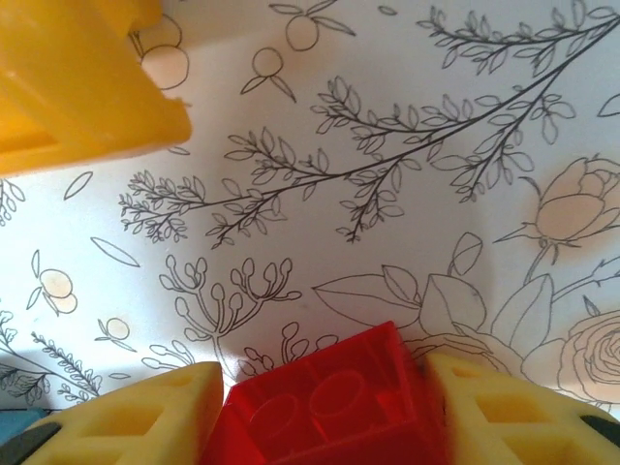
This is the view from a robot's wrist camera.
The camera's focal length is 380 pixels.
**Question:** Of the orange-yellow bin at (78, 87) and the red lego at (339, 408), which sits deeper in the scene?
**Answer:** red lego

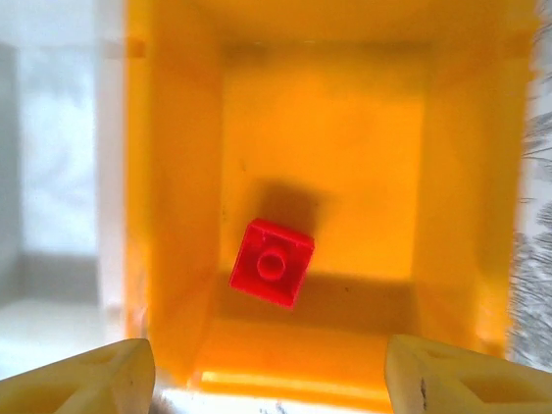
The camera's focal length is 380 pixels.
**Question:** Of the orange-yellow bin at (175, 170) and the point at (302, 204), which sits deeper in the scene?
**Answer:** point at (302, 204)

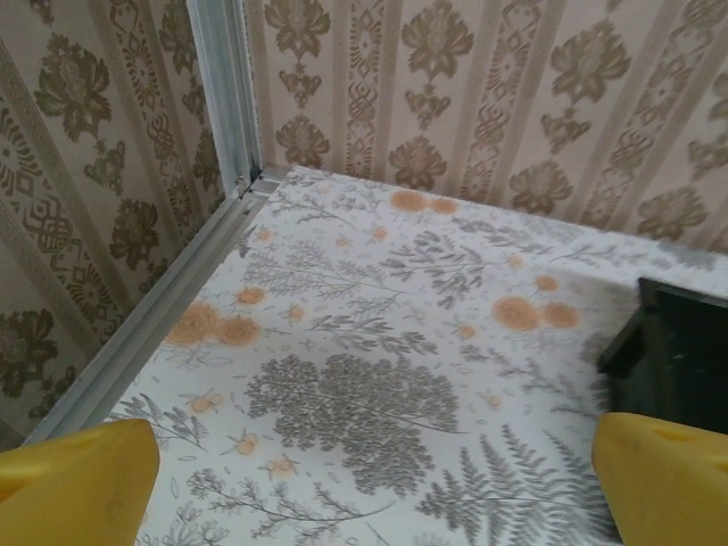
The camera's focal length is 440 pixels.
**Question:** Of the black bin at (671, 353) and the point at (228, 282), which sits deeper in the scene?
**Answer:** point at (228, 282)

